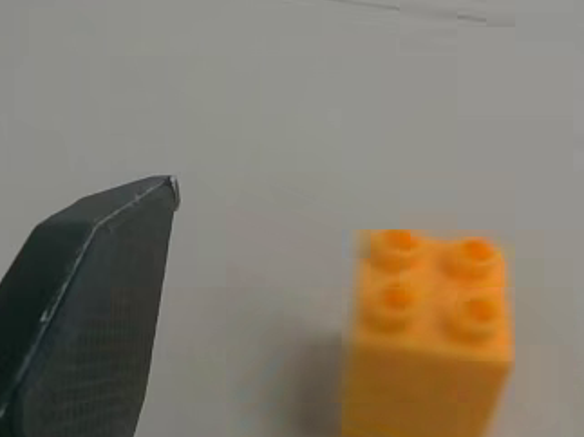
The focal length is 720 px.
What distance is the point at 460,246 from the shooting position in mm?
142

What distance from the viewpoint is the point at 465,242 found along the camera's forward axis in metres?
0.14

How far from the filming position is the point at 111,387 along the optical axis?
0.249 feet

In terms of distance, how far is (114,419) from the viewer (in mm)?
76

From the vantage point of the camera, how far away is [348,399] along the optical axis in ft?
0.47

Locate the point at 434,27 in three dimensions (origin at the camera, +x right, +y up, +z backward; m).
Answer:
(0.057, 0.077, -0.279)

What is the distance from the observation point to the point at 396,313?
0.442 ft

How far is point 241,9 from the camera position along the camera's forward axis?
28.2 cm

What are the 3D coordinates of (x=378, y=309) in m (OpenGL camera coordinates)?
(0.016, -0.017, -0.135)

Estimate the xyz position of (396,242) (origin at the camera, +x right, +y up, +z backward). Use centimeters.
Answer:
(2.1, -0.5, -14.5)

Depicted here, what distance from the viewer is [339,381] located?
0.15 m

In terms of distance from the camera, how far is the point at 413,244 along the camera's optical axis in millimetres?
144
